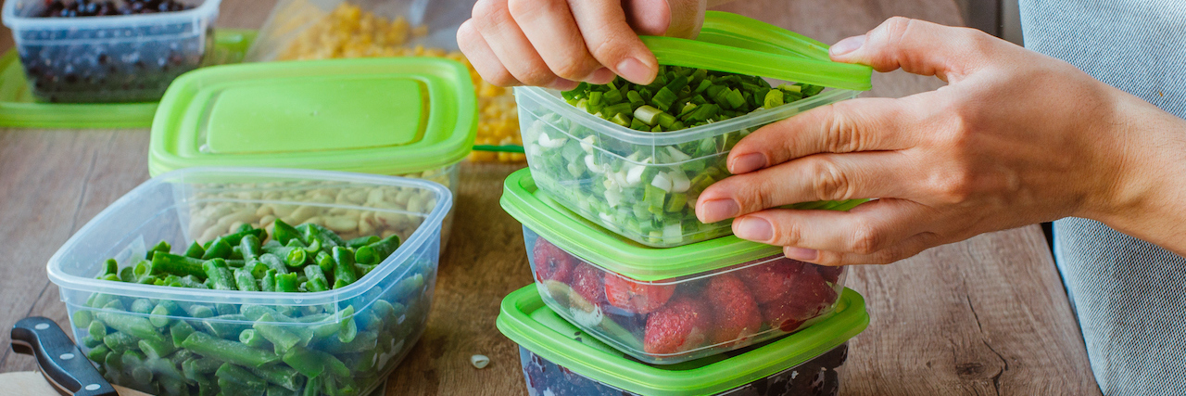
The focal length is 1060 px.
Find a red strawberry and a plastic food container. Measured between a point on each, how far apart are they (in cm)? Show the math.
Red strawberry: pixel (800, 301), depth: about 42.3 cm
Plastic food container: pixel (675, 158), depth: about 38.5 cm
Offset across the image: about 7.7 cm
Depth offset = 42.3 - 38.5 = 3.8 cm
Total distance = sqrt(offset across the image^2 + depth offset^2) = sqrt(7.7^2 + 3.8^2) = 8.6 cm
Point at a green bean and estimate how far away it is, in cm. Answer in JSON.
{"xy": [228, 350], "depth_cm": 44.8}
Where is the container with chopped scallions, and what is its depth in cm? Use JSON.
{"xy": [652, 146], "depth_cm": 38.1}
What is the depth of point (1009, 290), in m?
0.55
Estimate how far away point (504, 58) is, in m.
0.38
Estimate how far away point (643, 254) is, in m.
0.40
